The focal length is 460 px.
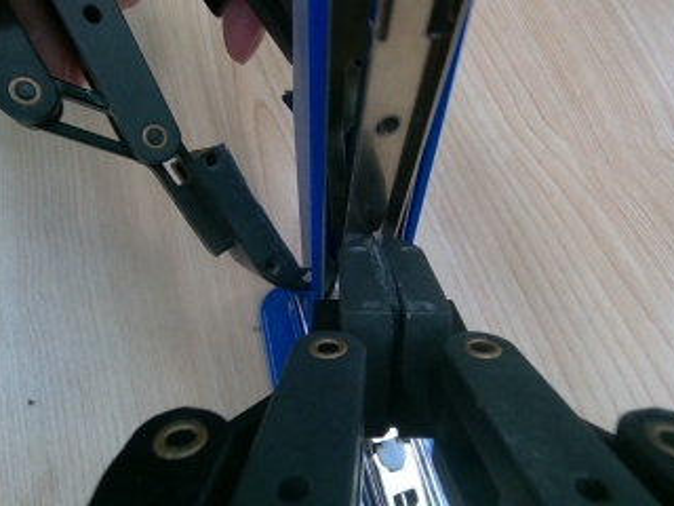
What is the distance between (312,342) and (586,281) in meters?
0.15

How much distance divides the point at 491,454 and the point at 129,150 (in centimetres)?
8.4

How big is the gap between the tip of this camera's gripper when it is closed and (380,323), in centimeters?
3.6

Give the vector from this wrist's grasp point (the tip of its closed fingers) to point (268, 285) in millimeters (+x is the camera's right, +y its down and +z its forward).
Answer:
(-35, 5, 56)

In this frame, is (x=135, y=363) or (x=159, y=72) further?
(x=159, y=72)

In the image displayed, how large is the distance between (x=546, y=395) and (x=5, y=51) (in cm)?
10.4

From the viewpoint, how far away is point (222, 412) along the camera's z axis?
0.15 metres

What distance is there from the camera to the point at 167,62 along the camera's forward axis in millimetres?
204

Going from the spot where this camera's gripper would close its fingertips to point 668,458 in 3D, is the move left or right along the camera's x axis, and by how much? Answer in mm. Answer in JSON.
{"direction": "right", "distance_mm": 28}

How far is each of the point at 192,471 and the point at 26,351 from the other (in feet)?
0.44

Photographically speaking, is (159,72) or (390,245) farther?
(159,72)

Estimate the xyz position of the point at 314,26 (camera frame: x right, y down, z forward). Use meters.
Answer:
(-0.003, -0.034, 0.068)

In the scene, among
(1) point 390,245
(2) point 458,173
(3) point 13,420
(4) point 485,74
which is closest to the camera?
(1) point 390,245

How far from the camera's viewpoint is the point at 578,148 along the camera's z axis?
0.21m

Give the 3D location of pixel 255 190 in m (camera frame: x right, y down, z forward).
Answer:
(-0.032, -0.025, 0.183)

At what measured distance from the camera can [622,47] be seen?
24.0 cm

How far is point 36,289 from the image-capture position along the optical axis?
0.16 metres

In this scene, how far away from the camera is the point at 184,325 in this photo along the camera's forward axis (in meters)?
0.16

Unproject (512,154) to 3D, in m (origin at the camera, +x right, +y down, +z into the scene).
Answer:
(0.079, -0.044, 0.204)

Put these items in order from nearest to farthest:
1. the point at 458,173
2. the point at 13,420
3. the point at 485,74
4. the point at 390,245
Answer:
the point at 390,245 → the point at 13,420 → the point at 458,173 → the point at 485,74

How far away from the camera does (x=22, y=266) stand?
161 millimetres

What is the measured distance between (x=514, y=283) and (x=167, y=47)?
0.18 meters

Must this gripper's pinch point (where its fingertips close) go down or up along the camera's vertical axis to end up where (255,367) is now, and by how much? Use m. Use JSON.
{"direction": "down", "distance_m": 0.033}

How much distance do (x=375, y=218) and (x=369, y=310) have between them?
0.02m

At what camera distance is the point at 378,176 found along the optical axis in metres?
0.09

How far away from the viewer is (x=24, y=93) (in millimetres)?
82

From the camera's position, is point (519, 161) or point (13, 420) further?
point (519, 161)
